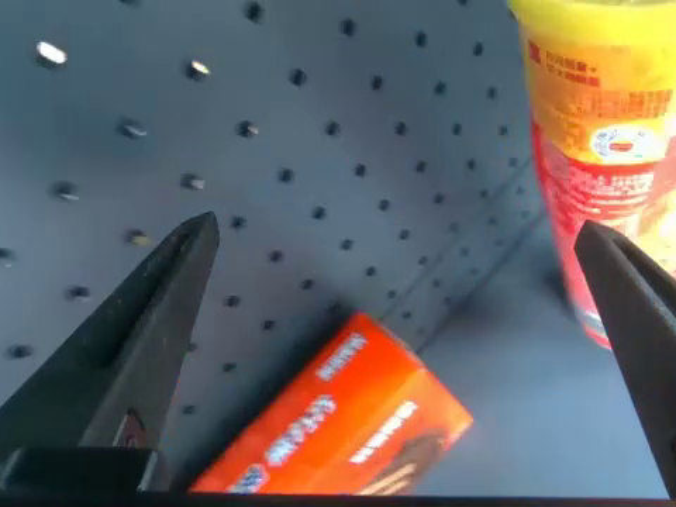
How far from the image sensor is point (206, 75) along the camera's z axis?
0.138 meters

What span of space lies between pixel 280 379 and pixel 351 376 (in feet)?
0.140

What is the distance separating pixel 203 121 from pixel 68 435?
102 mm

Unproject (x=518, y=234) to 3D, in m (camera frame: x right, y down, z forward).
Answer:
(0.122, -0.013, 0.304)

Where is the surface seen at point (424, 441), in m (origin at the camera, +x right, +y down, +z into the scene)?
(0.044, 0.095, 0.228)

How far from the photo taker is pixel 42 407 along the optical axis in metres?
0.071

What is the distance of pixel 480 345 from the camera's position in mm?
283

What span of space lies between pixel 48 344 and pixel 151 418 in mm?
82

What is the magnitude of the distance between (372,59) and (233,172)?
66 millimetres

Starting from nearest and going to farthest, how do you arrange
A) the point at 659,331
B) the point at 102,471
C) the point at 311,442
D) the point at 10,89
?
the point at 102,471 → the point at 659,331 → the point at 10,89 → the point at 311,442

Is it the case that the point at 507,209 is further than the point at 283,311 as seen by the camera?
Yes

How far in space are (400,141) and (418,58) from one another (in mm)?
34

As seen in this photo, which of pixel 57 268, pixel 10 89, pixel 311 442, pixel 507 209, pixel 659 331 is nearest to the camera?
pixel 659 331

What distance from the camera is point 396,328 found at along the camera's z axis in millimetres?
265

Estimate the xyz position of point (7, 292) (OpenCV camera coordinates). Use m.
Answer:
(-0.093, 0.011, 0.133)

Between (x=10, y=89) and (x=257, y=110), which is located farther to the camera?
(x=257, y=110)

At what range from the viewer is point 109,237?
0.471 ft

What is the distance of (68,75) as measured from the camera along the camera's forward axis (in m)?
0.118

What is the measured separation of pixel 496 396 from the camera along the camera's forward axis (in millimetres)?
263

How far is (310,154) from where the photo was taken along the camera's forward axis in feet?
0.570

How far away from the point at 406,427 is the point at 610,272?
13.1 centimetres

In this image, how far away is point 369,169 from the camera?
0.196 metres

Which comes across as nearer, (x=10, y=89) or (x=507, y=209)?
(x=10, y=89)
